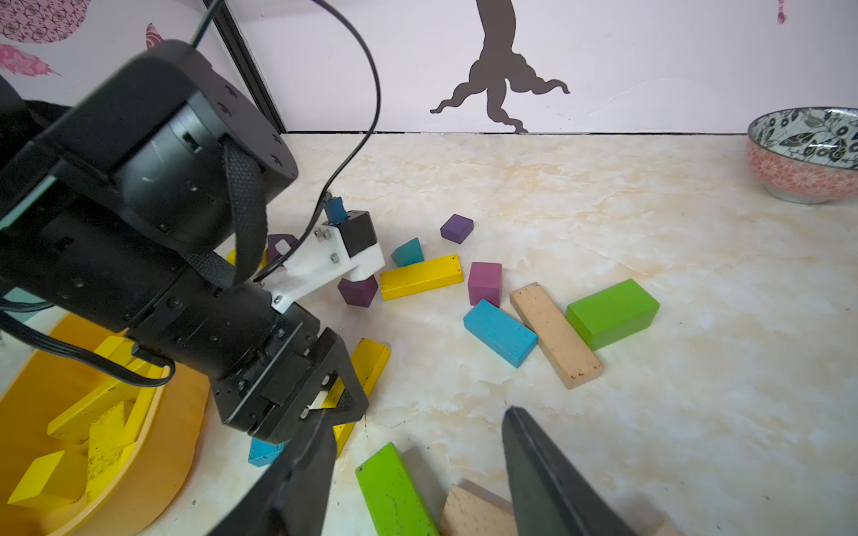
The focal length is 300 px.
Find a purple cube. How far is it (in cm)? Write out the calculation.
Location: (484, 280)
Edge pixels: (483, 299), (486, 262)
Span in the image = sqrt((486 - 483)^2 + (299 - 262)^2) = 37 px
Physical span ≈ 3.4 cm
Depth = focal length * physical span / span in the image = 300 * 3.4 / 37 = 27.6 cm
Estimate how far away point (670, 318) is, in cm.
25.7
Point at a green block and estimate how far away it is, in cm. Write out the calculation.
Location: (618, 311)
Edge pixels: (575, 330), (652, 297)
Span in the image = sqrt((652 - 575)^2 + (330 - 297)^2) = 84 px
Physical span ≈ 6.6 cm
Depth = focal length * physical span / span in the image = 300 * 6.6 / 84 = 23.6 cm
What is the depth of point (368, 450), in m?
0.23
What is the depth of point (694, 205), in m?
0.34
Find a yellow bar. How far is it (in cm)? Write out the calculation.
Location: (424, 276)
Edge pixels: (380, 287), (461, 267)
Span in the image = sqrt((461 - 380)^2 + (287 - 267)^2) = 83 px
Physical span ≈ 9.0 cm
Depth = focal length * physical span / span in the image = 300 * 9.0 / 83 = 32.5 cm
